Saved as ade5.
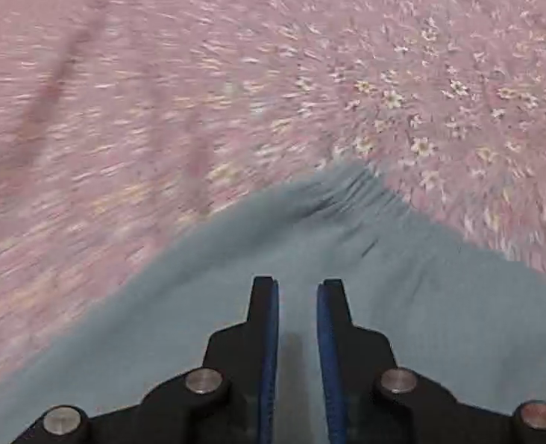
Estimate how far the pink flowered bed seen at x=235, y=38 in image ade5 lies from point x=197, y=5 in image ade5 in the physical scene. Approximately 6.0 cm.
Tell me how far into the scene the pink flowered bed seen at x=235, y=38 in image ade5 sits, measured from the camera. Approximately 27.1 cm.
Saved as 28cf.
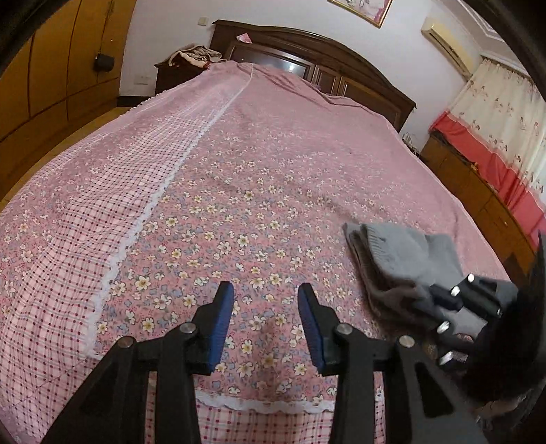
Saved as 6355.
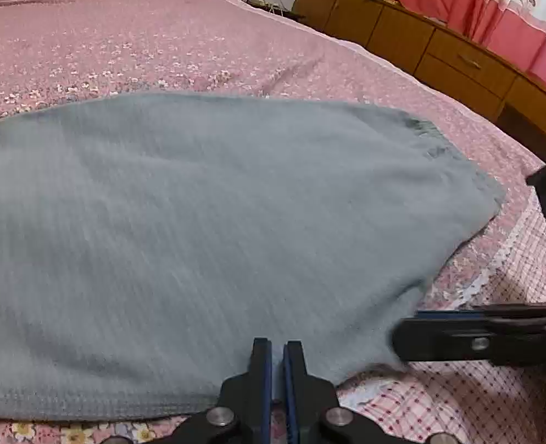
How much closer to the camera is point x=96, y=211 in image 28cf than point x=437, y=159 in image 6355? 10.4 cm.
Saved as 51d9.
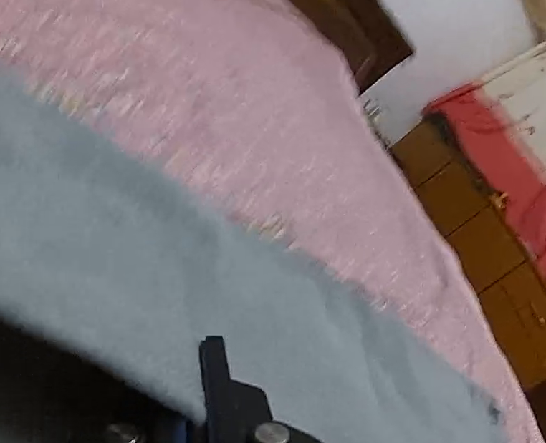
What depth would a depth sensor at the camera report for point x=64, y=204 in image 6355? Approximately 12.8 cm.
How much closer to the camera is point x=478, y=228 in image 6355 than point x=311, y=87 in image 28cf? 118.2 cm.
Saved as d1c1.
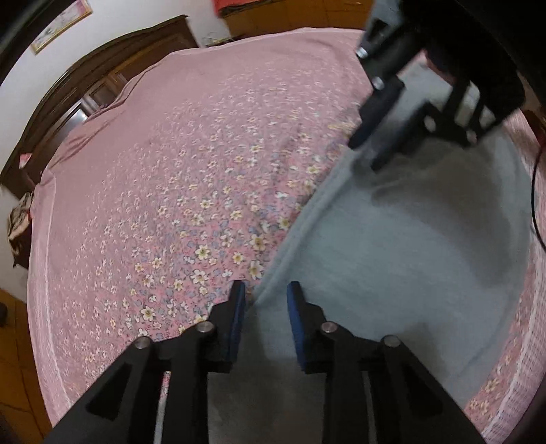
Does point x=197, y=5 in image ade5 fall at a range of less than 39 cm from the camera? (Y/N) Y.
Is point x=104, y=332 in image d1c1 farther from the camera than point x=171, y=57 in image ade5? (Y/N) N.
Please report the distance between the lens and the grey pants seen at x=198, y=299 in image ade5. Approximately 16.3 cm.
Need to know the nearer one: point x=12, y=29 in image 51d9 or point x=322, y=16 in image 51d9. Point x=12, y=29 in image 51d9.
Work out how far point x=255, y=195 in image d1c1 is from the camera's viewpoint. Approximately 18.0 cm.
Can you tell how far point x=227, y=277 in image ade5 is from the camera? Approximately 16.8 cm.
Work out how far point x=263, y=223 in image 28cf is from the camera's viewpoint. Approximately 26.0 cm.
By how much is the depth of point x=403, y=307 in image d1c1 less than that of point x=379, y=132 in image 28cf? 116.9 cm.
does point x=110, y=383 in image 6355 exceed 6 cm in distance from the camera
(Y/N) Y.
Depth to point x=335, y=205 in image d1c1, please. Approximately 15.0 cm.
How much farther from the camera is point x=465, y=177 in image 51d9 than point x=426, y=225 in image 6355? 236.5 cm.
